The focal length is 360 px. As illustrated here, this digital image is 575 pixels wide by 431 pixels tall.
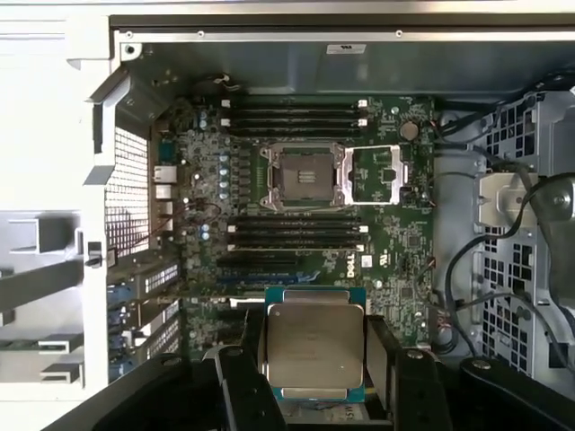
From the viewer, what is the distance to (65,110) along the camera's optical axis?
0.418 metres

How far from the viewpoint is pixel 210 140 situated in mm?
397

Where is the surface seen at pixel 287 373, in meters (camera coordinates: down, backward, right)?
(0.069, -0.159, 0.000)

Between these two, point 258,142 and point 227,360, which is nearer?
point 227,360

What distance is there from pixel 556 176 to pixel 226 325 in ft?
1.145

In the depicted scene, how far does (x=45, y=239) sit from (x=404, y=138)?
41.4 cm

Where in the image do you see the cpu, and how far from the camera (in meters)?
(314,345), 0.158 meters

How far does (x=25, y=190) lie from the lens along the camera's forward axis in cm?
42.3

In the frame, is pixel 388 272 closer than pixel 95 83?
No

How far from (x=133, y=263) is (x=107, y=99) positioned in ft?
0.458

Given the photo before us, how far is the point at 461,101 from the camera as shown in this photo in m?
0.413

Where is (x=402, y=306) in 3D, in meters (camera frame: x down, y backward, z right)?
(0.099, -0.404, 0.130)

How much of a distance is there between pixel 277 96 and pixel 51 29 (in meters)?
0.282

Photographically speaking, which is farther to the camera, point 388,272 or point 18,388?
point 18,388

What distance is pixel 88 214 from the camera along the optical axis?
0.250m

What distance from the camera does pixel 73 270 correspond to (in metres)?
0.413

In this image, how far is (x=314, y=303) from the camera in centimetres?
15.8

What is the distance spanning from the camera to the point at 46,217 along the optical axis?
404 millimetres
